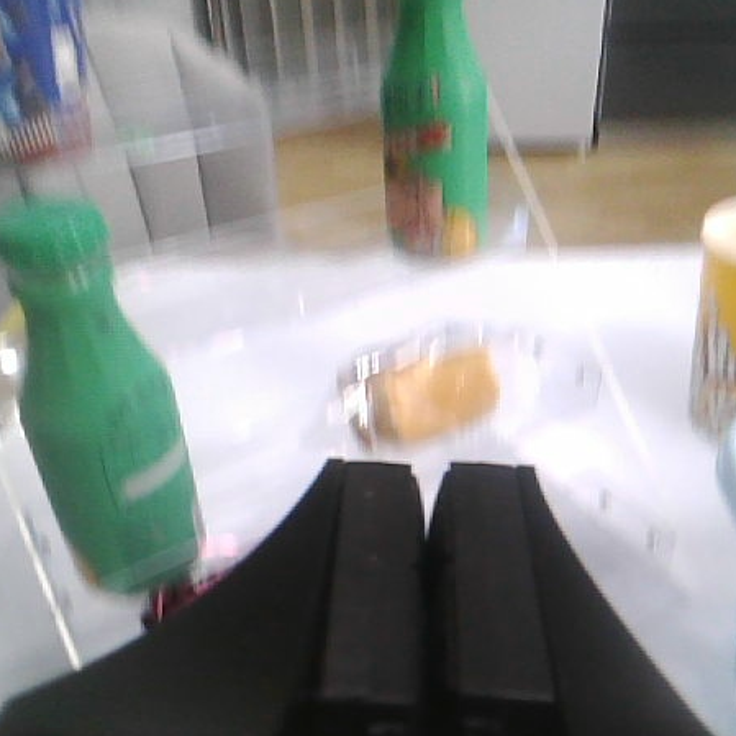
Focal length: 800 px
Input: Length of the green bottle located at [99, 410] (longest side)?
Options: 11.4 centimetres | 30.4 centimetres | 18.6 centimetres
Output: 18.6 centimetres
